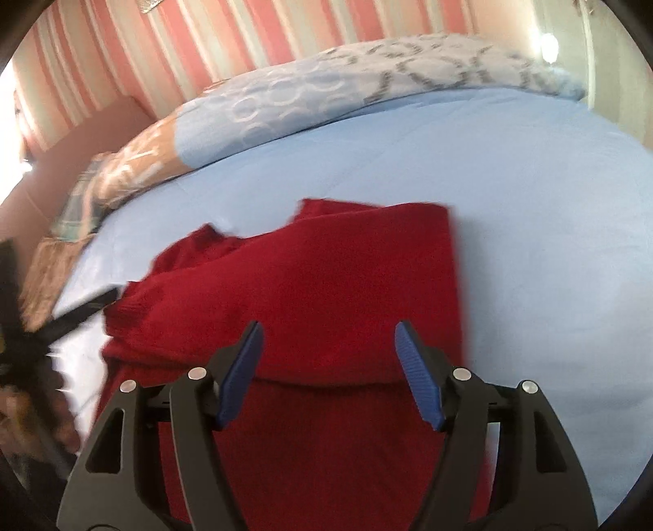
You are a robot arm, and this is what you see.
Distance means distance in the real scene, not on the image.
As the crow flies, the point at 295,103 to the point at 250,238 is 370 millimetres.
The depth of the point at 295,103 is 480 millimetres.
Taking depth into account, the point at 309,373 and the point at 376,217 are 143 millimetres apart.
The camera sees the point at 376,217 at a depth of 221 millimetres.
